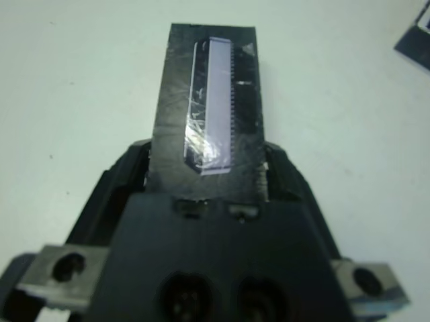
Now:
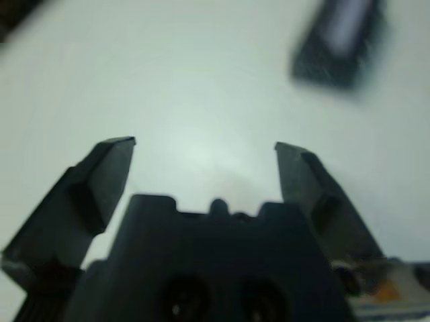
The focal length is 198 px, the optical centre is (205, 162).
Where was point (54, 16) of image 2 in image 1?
out of view
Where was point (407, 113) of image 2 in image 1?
out of view
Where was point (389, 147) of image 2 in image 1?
out of view
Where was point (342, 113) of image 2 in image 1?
out of view
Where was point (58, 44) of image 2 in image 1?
out of view
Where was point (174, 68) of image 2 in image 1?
out of view
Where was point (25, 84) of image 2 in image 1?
out of view
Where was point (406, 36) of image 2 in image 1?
out of view
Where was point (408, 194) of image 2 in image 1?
out of view
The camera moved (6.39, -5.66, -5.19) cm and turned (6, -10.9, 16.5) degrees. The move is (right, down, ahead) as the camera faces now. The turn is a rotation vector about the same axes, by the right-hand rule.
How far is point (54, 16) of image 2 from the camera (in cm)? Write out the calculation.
Same point in image 1: out of view, so can't triangulate
Estimated depth ≈ 36.9 cm
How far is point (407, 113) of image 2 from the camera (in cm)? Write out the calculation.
Same point in image 1: out of view, so can't triangulate
Estimated depth ≈ 15.4 cm
